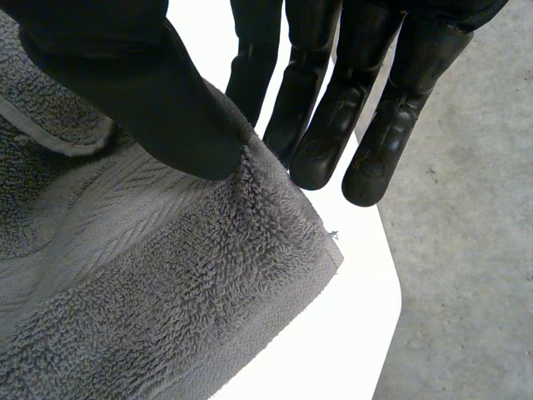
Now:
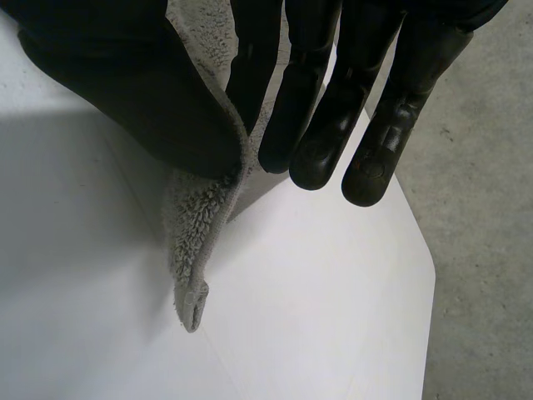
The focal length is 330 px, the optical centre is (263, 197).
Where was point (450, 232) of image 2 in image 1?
[422, 270]
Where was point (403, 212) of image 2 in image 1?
[377, 245]
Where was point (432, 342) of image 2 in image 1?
[391, 369]
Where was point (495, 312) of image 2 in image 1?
[453, 351]
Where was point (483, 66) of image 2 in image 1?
[477, 114]
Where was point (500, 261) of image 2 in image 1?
[466, 304]
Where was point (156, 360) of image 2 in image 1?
out of view
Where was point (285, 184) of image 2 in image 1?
hidden
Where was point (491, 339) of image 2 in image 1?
[446, 375]
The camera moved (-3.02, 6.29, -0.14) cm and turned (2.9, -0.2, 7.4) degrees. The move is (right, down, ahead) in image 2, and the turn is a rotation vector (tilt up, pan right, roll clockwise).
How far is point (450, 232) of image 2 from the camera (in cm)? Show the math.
Same point in image 1: (422, 270)
Lens distortion: small
With the camera's turn undone = (422, 270) rotated by (-2.9, 0.2, -7.4) degrees = (434, 266)
Disparity in y = 266 − 232 = 34 px
Pixels from centre = 266 − 197 = 69 px
Depth = (focal length × move down − pixels from centre × move ahead) / disparity = (330 × 6.29 − 69 × (-0.14)) / 34 = (2075.7 − (-9.66)) / 34 = 2085.36 / 34 = 61.3 cm
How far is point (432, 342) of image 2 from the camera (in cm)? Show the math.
Same point in image 1: (391, 369)
Lens distortion: small
With the camera's turn undone = (391, 369) rotated by (-2.9, 0.2, -7.4) degrees = (419, 372)
Disparity in y = 372 − 342 = 30 px
Pixels from centre = 372 − 197 = 175 px
Depth = (focal length × move down − pixels from centre × move ahead) / disparity = (330 × 6.29 − 175 × (-0.14)) / 30 = (2075.7 − (-24.5)) / 30 = 2100.2 / 30 = 70.0 cm
